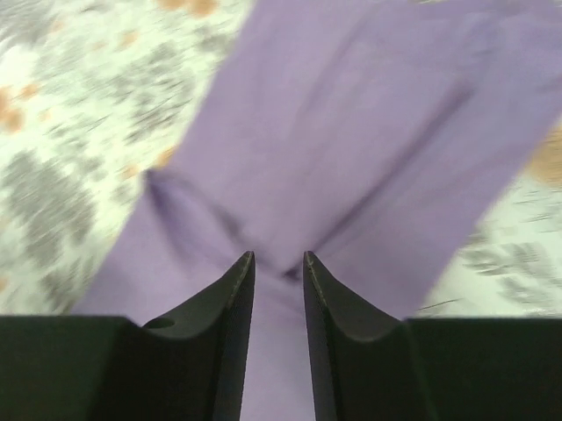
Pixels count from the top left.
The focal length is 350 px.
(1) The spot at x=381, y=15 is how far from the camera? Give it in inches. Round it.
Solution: Maybe 10 inches.
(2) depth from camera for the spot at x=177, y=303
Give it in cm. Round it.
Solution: 29 centimetres.
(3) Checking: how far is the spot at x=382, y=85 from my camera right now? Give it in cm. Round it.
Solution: Roughly 26 centimetres.
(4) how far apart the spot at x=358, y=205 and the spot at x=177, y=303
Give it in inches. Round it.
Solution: Approximately 7 inches.
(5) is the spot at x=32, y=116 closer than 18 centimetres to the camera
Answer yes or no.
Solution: no
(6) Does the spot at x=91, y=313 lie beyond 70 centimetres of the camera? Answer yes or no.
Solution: no
